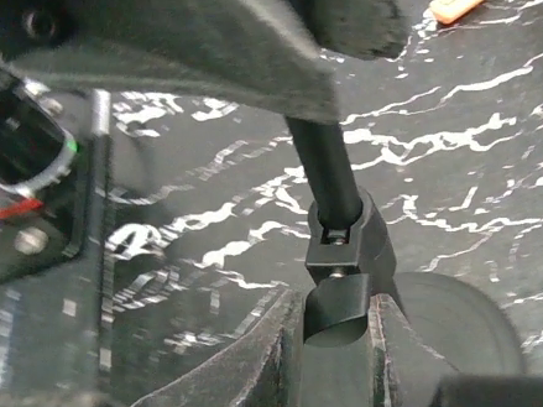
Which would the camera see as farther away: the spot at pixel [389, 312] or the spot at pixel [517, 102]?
I think the spot at pixel [517, 102].

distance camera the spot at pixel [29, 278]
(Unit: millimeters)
405 mm from the camera.

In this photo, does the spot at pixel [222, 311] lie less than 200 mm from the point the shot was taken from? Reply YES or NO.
NO

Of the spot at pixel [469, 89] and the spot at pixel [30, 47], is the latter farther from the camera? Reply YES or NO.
NO

